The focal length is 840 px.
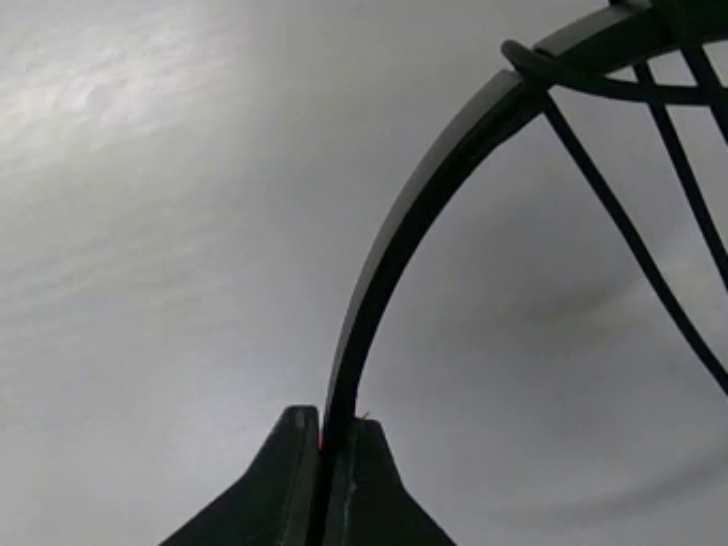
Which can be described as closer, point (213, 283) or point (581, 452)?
point (213, 283)

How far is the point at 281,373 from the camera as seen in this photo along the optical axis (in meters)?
0.26

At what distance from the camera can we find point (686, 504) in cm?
28.1

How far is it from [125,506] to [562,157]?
172 millimetres

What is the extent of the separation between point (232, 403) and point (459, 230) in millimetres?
87

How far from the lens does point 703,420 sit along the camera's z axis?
274 millimetres

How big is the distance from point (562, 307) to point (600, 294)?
0.01 metres

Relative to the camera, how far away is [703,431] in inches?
10.82

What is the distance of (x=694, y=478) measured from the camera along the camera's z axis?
27.9 cm

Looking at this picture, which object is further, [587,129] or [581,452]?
[581,452]

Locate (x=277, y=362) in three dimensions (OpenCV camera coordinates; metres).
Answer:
(-0.026, 0.028, 0.255)

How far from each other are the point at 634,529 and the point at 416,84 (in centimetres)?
16.7

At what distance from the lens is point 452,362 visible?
26.0 cm

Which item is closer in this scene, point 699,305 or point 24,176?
point 24,176

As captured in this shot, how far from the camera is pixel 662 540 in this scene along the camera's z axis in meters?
0.28

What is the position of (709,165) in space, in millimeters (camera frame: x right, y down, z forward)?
(103, -32, 252)

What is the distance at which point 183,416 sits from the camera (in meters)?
0.26
